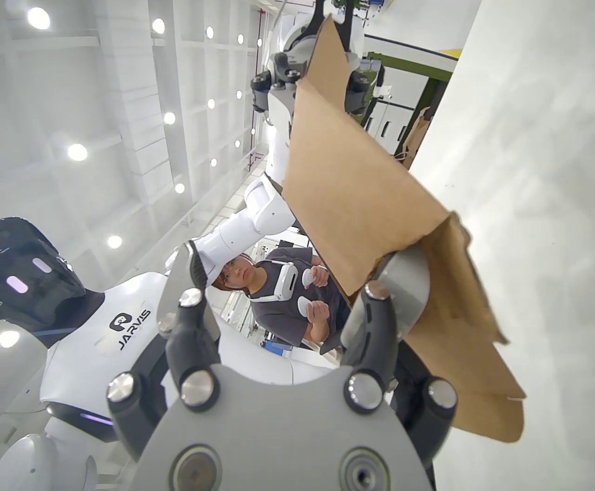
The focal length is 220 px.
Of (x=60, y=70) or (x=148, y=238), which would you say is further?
(x=148, y=238)

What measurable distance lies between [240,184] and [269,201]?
22.771 feet

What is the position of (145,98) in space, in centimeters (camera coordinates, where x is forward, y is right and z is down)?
(377.4, -256.0, -233.1)

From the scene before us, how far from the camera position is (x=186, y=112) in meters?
4.673

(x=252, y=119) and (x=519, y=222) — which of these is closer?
(x=519, y=222)

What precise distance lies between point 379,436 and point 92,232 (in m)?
4.976

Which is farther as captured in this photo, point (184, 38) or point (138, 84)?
point (184, 38)

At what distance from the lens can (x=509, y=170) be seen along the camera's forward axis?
263mm

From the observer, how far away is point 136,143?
3.869 metres

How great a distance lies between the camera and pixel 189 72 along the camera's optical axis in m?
4.427

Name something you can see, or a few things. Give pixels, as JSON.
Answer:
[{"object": "carton", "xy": [344, 186]}]

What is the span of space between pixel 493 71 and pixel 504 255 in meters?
0.289

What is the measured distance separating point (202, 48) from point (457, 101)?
5.930 metres

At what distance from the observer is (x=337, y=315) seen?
0.870 metres

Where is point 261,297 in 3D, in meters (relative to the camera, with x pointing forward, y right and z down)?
(0.932, -0.120, 0.283)

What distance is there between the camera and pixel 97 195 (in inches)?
143.61

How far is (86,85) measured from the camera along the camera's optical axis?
119.61 inches

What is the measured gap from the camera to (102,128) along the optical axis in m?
3.431
